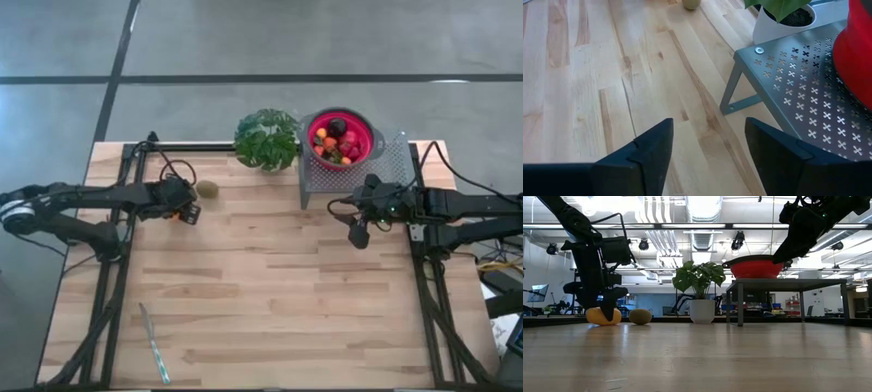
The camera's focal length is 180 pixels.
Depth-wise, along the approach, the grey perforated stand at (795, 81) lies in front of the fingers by 6.6 cm.
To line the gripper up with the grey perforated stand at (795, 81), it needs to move 8.3 cm to the right.
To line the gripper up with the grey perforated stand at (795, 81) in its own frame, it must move 1.1 cm up.
